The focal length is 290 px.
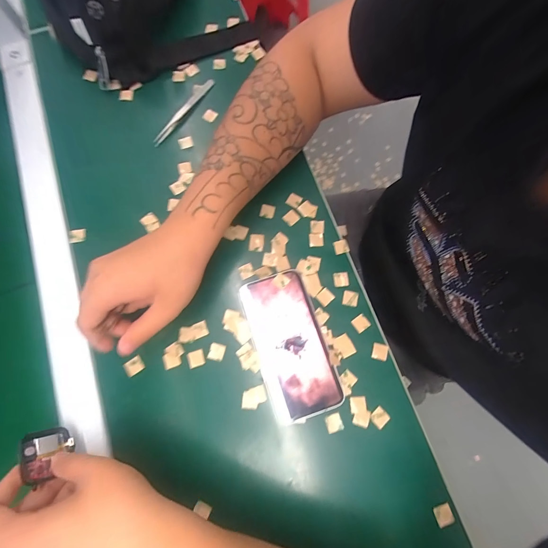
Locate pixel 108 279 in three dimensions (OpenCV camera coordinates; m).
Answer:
(-0.133, 0.005, 0.234)

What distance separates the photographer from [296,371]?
0.295 metres

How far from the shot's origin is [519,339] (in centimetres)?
19.7

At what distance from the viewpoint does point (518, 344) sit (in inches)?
7.76

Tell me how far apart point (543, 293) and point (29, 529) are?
1.205ft

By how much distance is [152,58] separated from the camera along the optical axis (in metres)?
0.388

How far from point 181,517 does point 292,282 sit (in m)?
0.216

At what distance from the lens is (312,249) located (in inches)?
13.24

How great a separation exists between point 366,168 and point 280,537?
1212mm

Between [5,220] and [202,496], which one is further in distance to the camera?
[5,220]

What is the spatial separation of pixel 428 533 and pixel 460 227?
28.0cm

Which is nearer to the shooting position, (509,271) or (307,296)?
(509,271)

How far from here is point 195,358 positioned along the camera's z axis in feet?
1.006

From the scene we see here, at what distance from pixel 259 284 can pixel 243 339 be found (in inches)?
2.38

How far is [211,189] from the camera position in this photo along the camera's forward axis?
0.272 meters

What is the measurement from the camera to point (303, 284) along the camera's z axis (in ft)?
1.056

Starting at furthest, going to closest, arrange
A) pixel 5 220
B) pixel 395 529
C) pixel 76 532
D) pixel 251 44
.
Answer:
pixel 5 220
pixel 251 44
pixel 395 529
pixel 76 532

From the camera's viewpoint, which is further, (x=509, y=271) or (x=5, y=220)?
(x=5, y=220)

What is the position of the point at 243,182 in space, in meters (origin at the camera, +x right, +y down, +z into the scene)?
(-0.029, -0.089, 0.286)

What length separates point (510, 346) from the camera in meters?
0.203

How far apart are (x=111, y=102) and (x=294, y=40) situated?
0.254 metres

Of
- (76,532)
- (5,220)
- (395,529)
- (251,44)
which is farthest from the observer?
(5,220)

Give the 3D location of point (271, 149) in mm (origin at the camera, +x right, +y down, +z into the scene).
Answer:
(-3, -126, 297)
